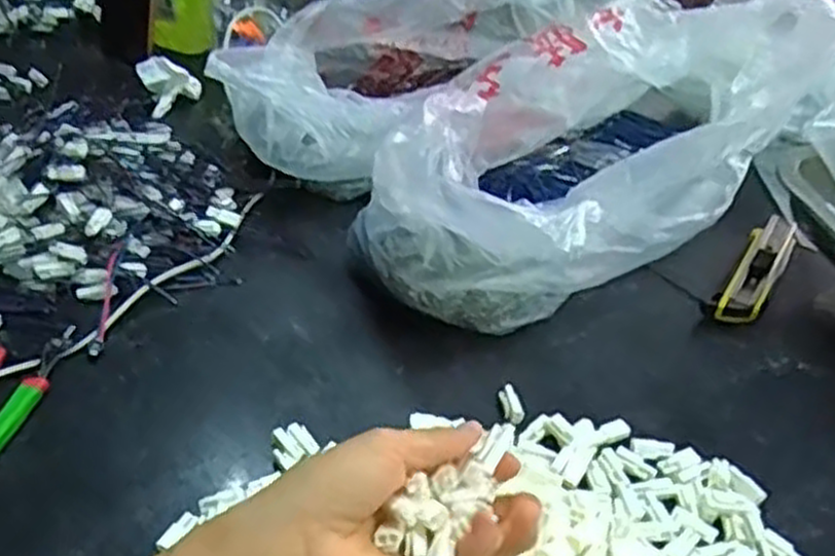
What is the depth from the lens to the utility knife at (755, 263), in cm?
62.4
